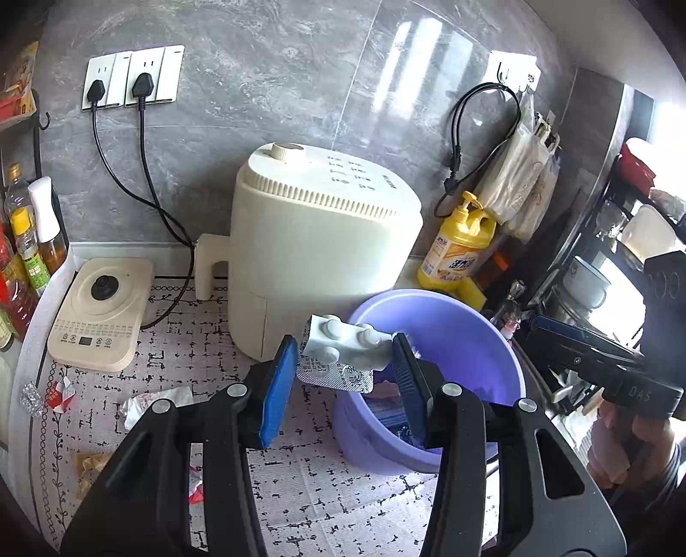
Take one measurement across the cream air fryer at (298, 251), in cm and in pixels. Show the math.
True size ~ 16.5 cm
Edges: (231, 212), (373, 295)
Size in pixels = sqrt((373 - 231)**2 + (295 - 212)**2) = 164 px
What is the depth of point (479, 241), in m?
0.523
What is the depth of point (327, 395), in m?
0.332
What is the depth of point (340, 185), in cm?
23.2
